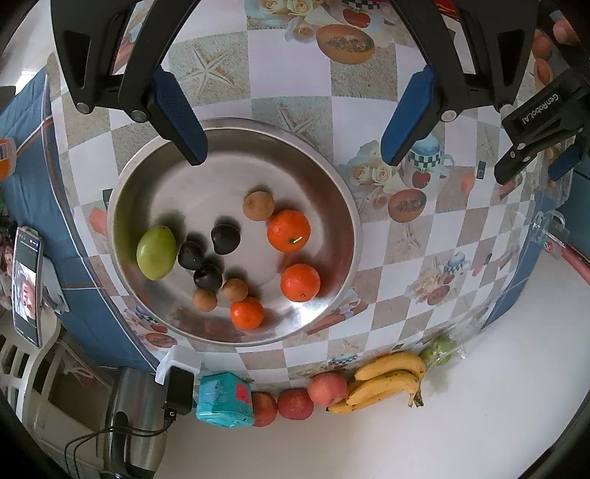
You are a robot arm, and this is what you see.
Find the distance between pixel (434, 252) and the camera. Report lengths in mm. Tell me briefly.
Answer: Somewhere near 270 mm.
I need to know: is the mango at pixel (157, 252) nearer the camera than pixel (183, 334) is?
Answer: yes
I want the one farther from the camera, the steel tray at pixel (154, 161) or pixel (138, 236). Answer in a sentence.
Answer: Pixel (138, 236) lies farther out.
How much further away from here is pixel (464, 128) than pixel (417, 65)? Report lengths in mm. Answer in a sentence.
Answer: Pixel (464, 128) is 37 mm farther back.
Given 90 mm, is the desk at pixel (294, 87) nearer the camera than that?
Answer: no
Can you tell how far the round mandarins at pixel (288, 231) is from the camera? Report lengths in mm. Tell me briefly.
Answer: Looks like 184 mm.
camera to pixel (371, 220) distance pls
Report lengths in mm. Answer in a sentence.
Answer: The camera is 228 mm from pixel (371, 220).
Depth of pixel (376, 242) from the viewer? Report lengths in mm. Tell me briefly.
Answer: 242 mm.
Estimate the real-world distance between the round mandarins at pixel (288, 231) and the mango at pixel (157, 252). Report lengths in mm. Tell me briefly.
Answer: approx 116 mm
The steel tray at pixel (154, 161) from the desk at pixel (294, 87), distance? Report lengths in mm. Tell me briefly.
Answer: Roughly 126 mm in a straight line.
